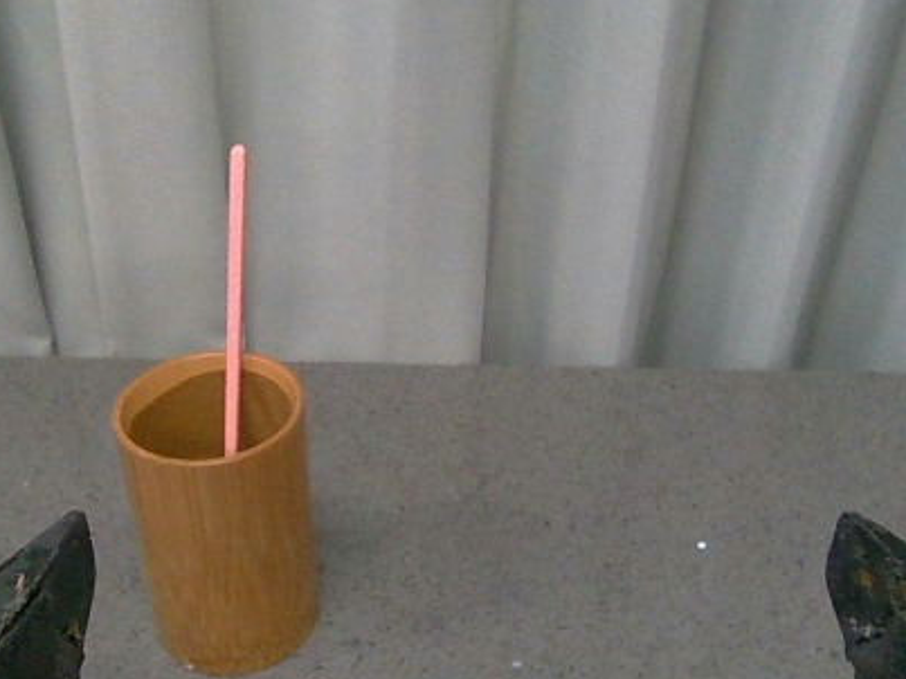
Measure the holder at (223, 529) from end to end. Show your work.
Real size: about 15.0 cm
Edges: (205, 353), (227, 674)
Size in the image = sqrt((227 - 205)^2 + (674 - 353)^2) = 322 px
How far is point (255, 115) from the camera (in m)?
0.585
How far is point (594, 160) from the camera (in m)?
0.590
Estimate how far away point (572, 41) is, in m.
0.562
